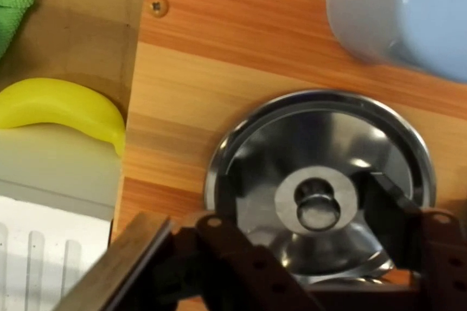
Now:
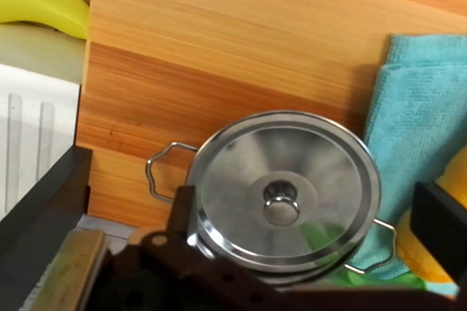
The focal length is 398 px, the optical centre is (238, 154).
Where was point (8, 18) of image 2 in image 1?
[28, 121]
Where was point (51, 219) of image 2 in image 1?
out of view
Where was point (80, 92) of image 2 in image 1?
[110, 229]
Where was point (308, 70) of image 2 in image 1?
hidden
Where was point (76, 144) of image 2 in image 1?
hidden
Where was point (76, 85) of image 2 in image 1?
[106, 222]
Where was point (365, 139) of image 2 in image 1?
hidden
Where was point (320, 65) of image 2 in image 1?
hidden
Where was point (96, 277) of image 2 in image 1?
on the gripper
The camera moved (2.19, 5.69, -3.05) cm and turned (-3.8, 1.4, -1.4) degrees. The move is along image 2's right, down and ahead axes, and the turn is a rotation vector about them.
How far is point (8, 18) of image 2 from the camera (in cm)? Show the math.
Match in image 1: (28, 121)
Lens distortion: small
Corrected for the turn = (28, 121) rotated by (3.8, -1.4, 1.4) degrees = (15, 88)
Shift in y = 88 - 18 = 70 px
Pixels from centre = 88 - 154 = -66 px
Depth = (focal length × move down - pixels from centre × move ahead) / shift = (398 × 5.69 - (-66) × (-3.05)) / 70 = (2264.62 - 201.3) / 70 = 2063.32 / 70 = 29.5 cm
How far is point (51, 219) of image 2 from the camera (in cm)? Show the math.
Match in image 1: out of view, so can't triangulate
Depth by eye ≈ 20.0 cm
